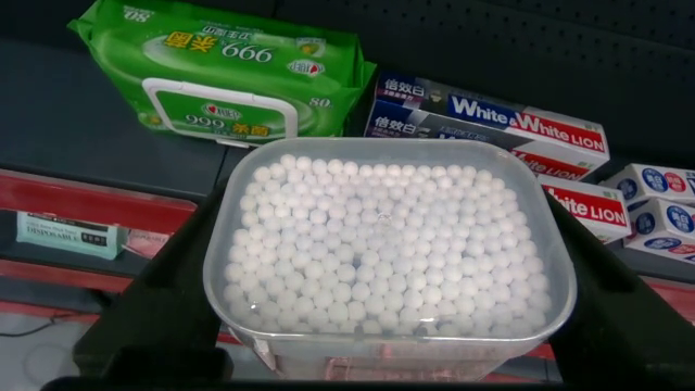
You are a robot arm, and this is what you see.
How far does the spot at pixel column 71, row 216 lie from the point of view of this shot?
approximately 331 mm

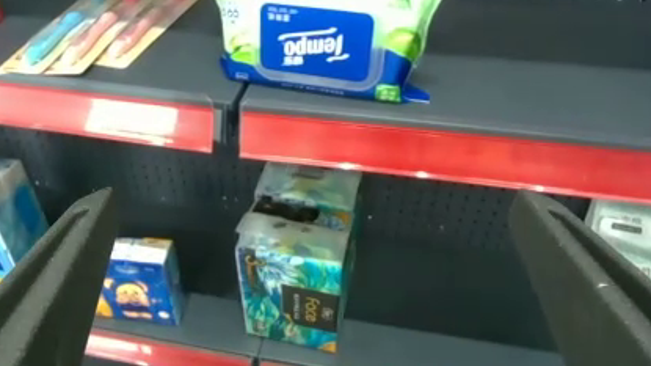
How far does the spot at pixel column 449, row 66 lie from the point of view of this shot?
approximately 519 mm

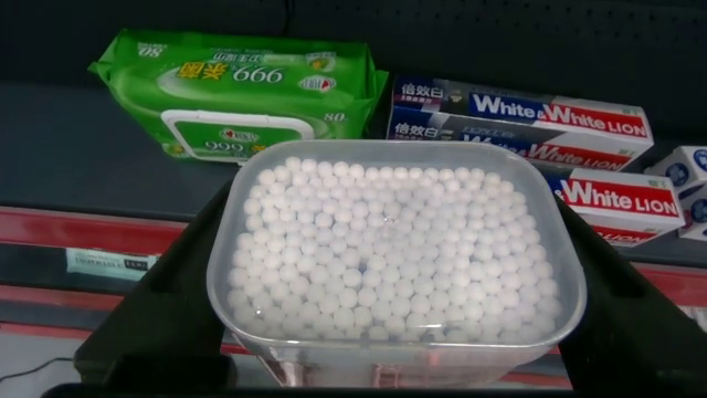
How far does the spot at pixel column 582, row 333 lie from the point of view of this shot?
approximately 79 mm

